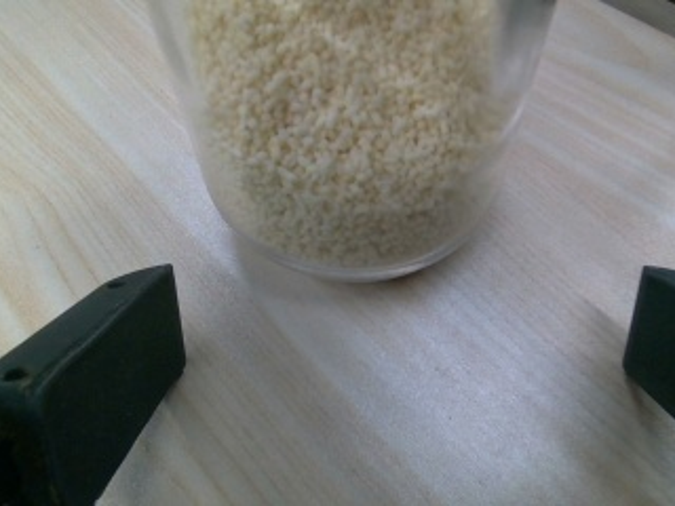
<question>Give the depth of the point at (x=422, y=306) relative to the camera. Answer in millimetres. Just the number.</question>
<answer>134</answer>
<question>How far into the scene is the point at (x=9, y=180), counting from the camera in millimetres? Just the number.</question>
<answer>160</answer>
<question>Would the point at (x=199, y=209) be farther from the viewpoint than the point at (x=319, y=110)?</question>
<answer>Yes.</answer>
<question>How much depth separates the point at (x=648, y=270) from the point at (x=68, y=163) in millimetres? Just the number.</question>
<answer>79</answer>
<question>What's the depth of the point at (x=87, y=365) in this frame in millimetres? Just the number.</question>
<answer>67</answer>
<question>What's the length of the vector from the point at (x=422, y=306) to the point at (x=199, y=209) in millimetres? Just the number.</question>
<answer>79</answer>
